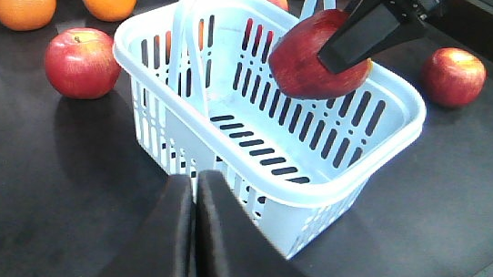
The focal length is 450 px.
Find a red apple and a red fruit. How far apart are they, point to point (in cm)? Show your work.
Red apple: at (81, 66), depth ≈ 54.1 cm
Red fruit: at (301, 76), depth ≈ 37.4 cm
Offset in the image plane ≈ 22.6 cm
Depth offset = 54.1 - 37.4 = 16.7 cm
Distance = √(offset in the image plane² + depth offset²) = √(22.6² + 16.7²) = 28.1 cm
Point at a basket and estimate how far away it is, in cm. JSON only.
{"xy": [297, 159], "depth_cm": 53.6}
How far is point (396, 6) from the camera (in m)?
0.31
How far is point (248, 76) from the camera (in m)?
0.58
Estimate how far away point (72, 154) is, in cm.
52.0
